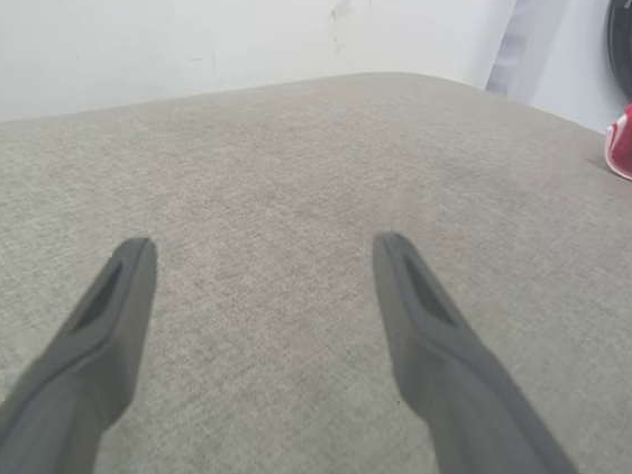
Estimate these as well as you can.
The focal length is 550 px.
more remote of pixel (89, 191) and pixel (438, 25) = pixel (438, 25)
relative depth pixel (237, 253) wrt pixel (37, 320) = 0.05 m
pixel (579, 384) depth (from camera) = 0.19 m
